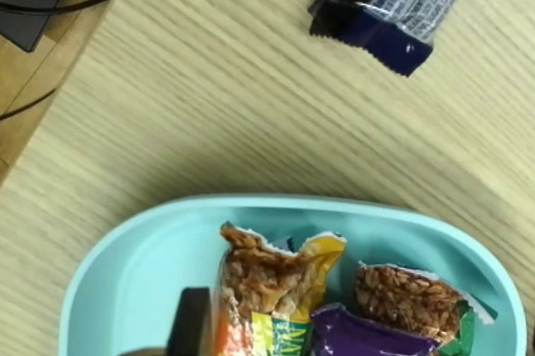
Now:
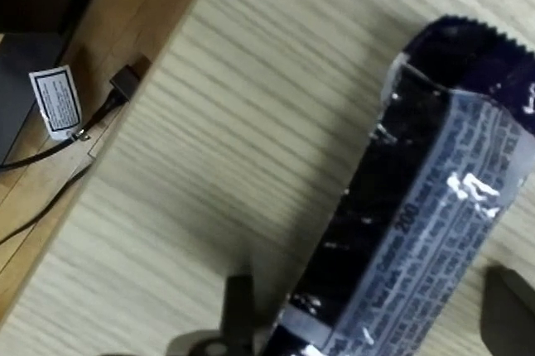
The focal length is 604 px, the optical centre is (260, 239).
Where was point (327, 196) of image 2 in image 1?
out of view
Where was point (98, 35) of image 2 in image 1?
out of view
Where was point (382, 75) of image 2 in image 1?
out of view
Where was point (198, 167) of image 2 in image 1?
out of view
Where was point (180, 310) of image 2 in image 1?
out of view
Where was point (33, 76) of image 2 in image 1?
out of view
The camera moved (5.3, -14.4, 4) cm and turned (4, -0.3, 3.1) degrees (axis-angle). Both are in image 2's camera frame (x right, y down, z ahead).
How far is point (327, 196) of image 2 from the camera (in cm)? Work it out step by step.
Match in image 1: out of view, so can't triangulate
Estimated depth ≈ 15.8 cm
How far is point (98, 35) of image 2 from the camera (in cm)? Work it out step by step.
Match in image 1: out of view, so can't triangulate
Estimated depth ≈ 82.1 cm
